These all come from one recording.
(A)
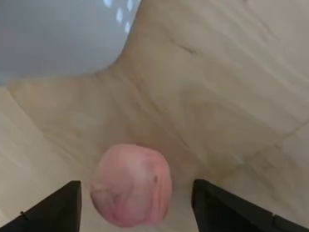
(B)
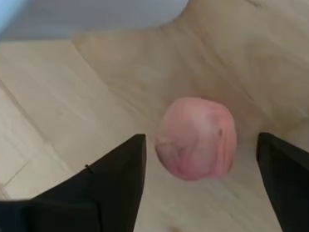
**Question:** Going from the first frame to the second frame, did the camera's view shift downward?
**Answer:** yes

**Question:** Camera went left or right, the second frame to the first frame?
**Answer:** right

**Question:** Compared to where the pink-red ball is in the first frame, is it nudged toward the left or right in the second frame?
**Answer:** right

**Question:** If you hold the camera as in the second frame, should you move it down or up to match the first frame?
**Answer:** up

